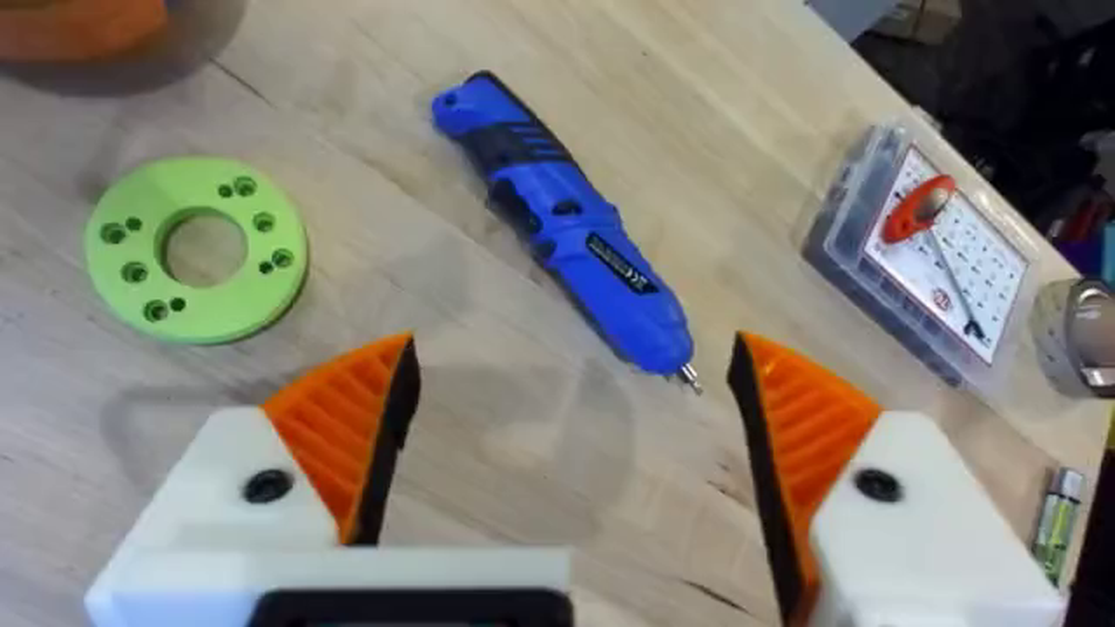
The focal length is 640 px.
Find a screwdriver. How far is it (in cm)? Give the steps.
Pixel: (567, 216)
Endpoints: (453, 88), (695, 378)
Size in pixels = sqrt((695 - 453)**2 + (378 - 88)**2) = 378 px
True size ~ 22.6 cm
Distance = focal length * true size / size in pixels = 640 * 22.6 / 378 = 38.3 cm
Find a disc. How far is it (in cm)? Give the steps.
Pixel: (197, 248)
Endpoints: (196, 159), (196, 342)
Size in pixels = 342 - 159 = 183 px
True size ~ 8.6 cm
Distance = focal length * true size / size in pixels = 640 * 8.6 / 183 = 30.1 cm
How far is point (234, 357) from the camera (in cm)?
31.2
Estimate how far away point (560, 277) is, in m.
0.385
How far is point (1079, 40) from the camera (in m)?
1.953
